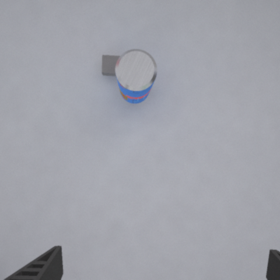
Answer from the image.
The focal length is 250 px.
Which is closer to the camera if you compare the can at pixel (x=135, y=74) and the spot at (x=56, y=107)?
Closer: the can at pixel (x=135, y=74)
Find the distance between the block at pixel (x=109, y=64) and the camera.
That's 16.5 in.
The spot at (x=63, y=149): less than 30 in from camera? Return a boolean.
true
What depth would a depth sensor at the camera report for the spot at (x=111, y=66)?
The spot at (x=111, y=66) sits about 16.5 in away.
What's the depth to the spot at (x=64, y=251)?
Depth: 17.4 in.
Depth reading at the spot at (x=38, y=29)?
Estimated at 17.0 in.
